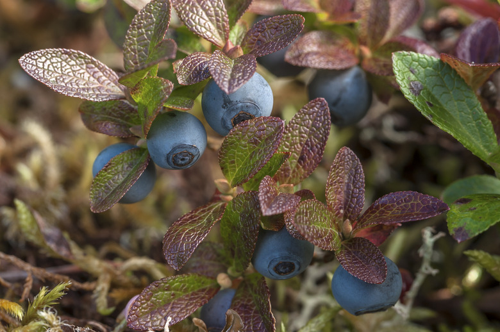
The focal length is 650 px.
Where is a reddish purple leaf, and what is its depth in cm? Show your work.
Pixel: (73, 74)
Opposite edges: (20, 58), (123, 91)
Apparent size = √((123 - 20)² + (91 - 58)²) = 108 px
Actual size ≈ 1.2 cm
Distance from the camera = focal length × actual size / apparent size = 650 × 1.2 / 108 = 7.2 cm
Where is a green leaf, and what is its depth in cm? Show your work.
Pixel: (445, 100)
Opposite edges: (396, 52), (495, 150)
Apparent size = √((495 - 396)² + (150 - 52)²) = 139 px
Actual size ≈ 1.7 cm
Distance from the camera = focal length × actual size / apparent size = 650 × 1.7 / 139 = 7.9 cm
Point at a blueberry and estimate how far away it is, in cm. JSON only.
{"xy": [366, 291], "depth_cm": 7.2}
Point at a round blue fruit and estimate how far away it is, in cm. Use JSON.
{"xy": [236, 104], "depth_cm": 7.3}
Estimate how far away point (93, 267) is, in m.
0.091
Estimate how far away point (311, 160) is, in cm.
7.7
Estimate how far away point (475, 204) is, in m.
0.075
